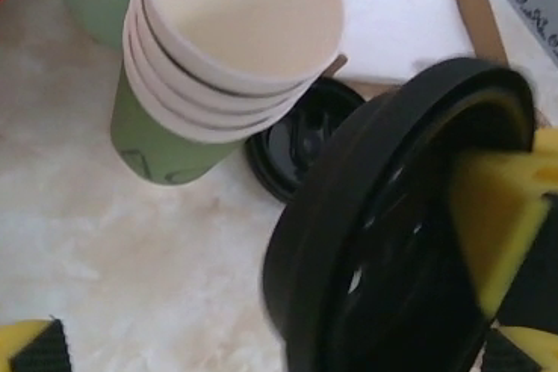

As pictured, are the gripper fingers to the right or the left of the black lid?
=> left
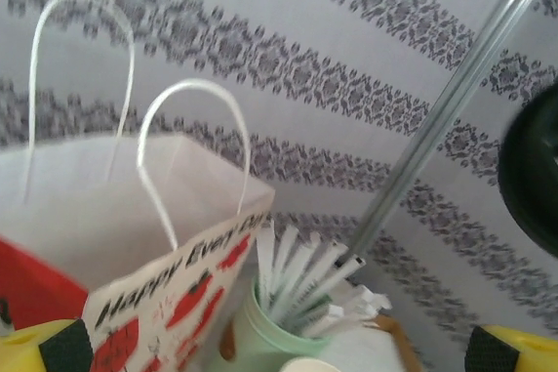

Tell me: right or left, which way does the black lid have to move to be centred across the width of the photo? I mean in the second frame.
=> left
